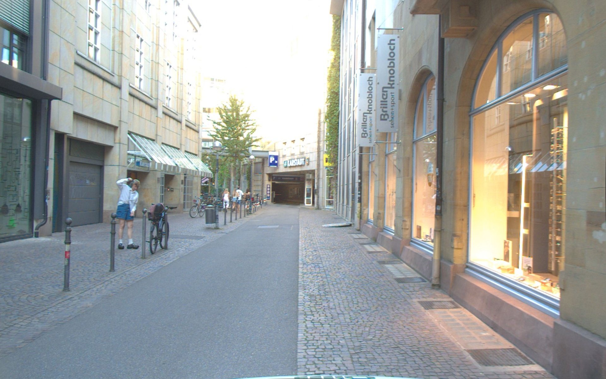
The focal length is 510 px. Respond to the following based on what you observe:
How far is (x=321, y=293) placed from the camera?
7645mm

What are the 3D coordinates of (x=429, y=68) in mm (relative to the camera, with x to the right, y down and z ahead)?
(2242, -2075, 9424)

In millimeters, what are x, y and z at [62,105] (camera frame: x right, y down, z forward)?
(-7776, -2444, 16131)

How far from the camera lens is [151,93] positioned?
26174 millimetres

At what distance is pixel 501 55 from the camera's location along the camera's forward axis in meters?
7.32

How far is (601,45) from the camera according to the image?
12.5ft

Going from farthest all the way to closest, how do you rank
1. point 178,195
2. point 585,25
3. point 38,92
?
point 178,195 → point 38,92 → point 585,25

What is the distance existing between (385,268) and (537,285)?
4.67m

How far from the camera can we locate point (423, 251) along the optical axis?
9.88 m

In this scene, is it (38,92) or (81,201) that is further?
(81,201)

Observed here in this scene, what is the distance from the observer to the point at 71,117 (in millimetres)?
16745

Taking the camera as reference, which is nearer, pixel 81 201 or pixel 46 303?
pixel 46 303

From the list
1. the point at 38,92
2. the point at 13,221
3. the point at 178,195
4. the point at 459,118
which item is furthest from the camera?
the point at 178,195

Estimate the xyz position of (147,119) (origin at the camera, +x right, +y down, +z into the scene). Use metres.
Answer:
(-7.87, -3.13, 25.08)

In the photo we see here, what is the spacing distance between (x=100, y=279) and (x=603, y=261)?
7.70 m

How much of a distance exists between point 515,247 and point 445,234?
55.4 inches

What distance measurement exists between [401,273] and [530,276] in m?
3.70

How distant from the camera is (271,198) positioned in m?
56.7

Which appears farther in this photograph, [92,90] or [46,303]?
[92,90]

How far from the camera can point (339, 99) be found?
33.2 meters

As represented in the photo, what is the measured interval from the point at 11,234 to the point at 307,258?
28.3 feet

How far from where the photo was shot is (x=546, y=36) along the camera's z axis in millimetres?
5206

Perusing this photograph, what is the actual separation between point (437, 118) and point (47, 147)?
11.4m
